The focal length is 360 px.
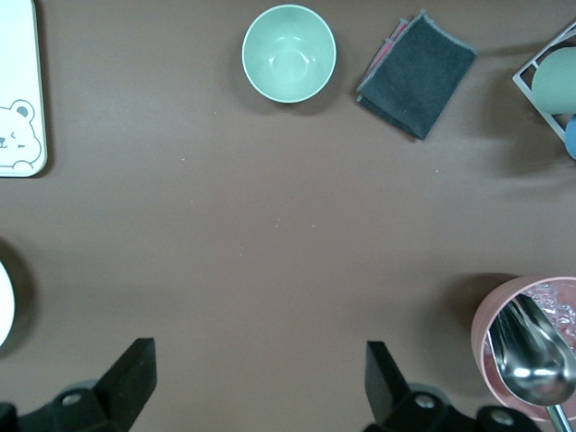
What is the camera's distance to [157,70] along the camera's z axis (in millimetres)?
513

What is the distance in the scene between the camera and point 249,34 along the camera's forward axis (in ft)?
1.49

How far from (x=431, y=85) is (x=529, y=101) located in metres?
0.15

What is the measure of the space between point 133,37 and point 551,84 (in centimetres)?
55.6

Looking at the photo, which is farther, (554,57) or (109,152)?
(109,152)

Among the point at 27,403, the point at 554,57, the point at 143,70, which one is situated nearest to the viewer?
the point at 554,57

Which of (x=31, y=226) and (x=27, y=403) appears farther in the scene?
(x=27, y=403)

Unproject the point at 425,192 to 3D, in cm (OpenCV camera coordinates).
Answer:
(20.2, -3.4, 52.5)

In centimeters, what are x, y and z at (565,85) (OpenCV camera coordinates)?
(32.6, -15.3, 41.9)

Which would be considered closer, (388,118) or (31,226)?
(388,118)

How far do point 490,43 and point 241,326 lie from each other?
1.800 feet

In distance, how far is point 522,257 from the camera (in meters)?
0.53

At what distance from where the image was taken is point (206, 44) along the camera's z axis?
0.51 m

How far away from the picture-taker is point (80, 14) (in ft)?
1.66

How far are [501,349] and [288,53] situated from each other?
505 mm

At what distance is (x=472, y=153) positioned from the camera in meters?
0.52

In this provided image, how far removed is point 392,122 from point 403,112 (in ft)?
0.07

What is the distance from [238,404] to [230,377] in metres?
0.05

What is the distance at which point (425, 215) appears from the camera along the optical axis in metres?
0.53

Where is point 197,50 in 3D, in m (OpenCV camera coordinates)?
(-0.129, -0.236, 0.508)

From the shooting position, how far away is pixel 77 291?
557mm

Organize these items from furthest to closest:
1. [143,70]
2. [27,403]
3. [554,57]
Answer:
[27,403] → [143,70] → [554,57]

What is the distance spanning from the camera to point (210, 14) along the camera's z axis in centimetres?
50.2
